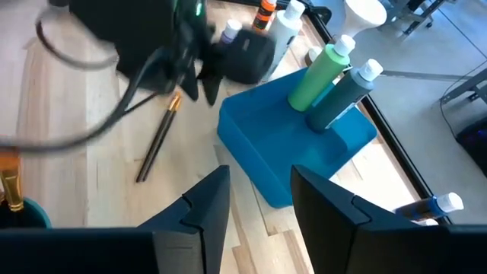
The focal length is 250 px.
Input: Tell me the sideways offset of the light green bottle relative to the end effector. Tell me briefly.
Output: Should be 13.7 cm right.
Input: Along the gripper frame's vertical axis, how far is the light green bottle from where the gripper points? Tell me briefly.
Output: Target offset 2.6 cm up.
